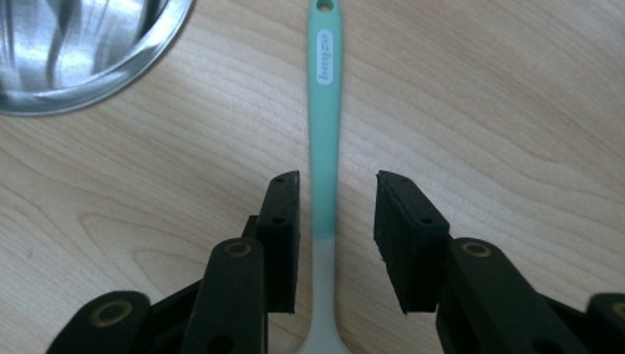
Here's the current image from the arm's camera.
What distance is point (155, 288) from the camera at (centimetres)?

Maybe 13.9 cm.

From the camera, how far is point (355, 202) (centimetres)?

14.1 cm, roughly.

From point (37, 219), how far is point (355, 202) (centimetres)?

Just about 14.0 cm.

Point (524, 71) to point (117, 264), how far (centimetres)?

Just about 20.1 cm.

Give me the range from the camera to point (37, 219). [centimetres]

Point (37, 219) sits about 14.0 cm away.

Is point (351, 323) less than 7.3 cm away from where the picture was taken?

No

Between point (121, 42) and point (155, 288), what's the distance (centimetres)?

I get 11.1 cm.

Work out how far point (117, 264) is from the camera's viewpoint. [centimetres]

13.9 cm or so.

